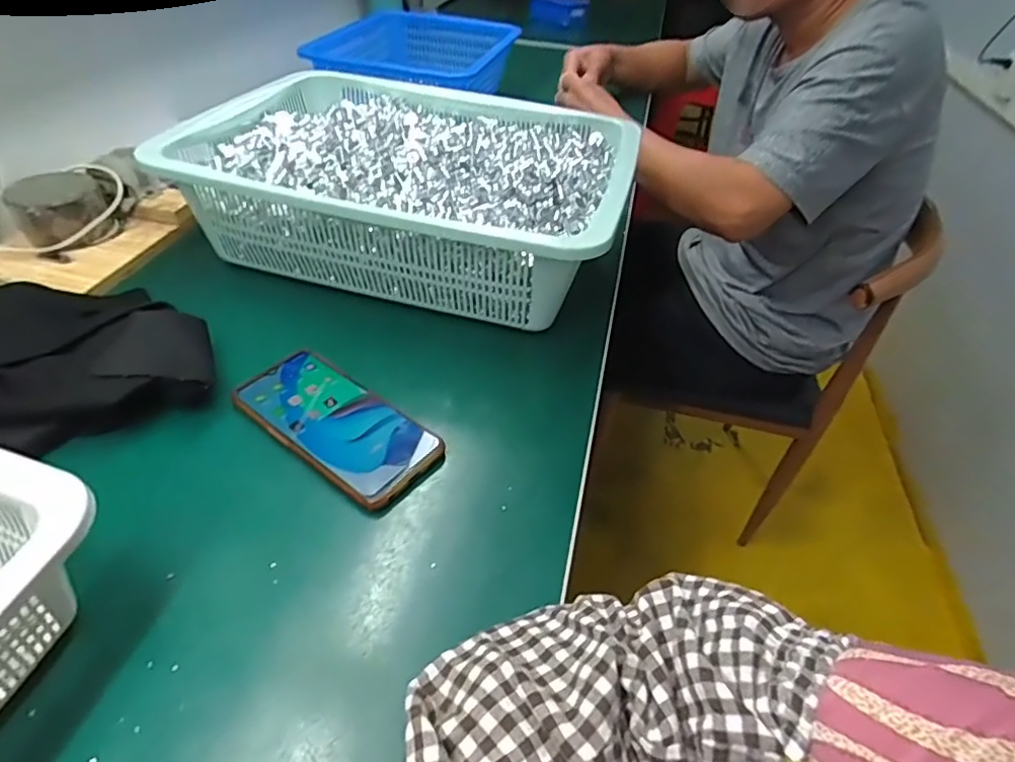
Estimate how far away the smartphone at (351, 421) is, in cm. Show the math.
Opposite edges: (266, 370), (411, 483)
Physical size across the view ≈ 14.0 cm
Size in pixels = sqrt((411 - 266)^2 + (483 - 370)^2) = 184 px
Focal length ≈ 570 px
Distance from the camera = focal length * physical size / size in pixels = 570 * 14.0 / 184 = 43.4 cm
